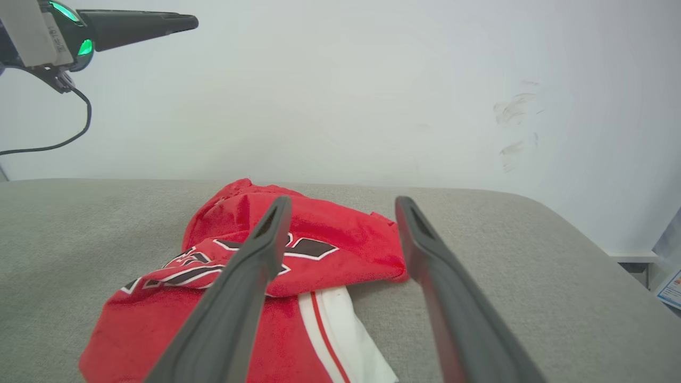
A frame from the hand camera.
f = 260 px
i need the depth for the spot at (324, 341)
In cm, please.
17.7
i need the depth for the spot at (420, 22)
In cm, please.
48.6
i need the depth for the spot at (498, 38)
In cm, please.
49.0
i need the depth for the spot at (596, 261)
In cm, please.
29.9
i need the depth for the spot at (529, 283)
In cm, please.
26.0
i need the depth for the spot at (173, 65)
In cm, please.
54.3
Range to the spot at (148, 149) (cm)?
63.3
